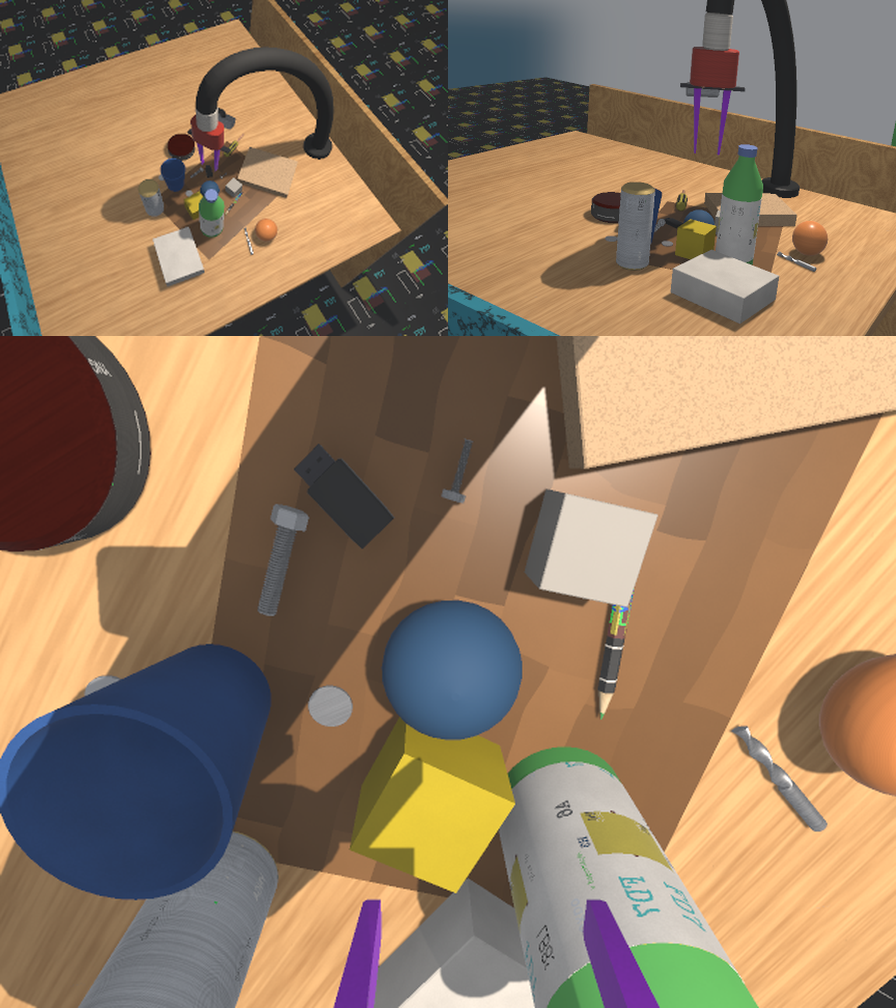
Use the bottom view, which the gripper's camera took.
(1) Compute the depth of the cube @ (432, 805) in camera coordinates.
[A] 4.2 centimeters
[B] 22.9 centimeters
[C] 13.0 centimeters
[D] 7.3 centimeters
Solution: [B]
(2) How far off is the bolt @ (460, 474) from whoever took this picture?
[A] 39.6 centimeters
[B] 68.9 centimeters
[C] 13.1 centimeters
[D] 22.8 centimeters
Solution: [D]
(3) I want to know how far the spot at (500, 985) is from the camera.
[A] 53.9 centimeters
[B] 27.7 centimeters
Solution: [B]
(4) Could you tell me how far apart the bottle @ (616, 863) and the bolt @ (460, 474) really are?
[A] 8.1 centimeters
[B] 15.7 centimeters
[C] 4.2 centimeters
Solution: [B]
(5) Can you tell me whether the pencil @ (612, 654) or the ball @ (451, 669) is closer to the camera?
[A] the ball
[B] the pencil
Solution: [A]
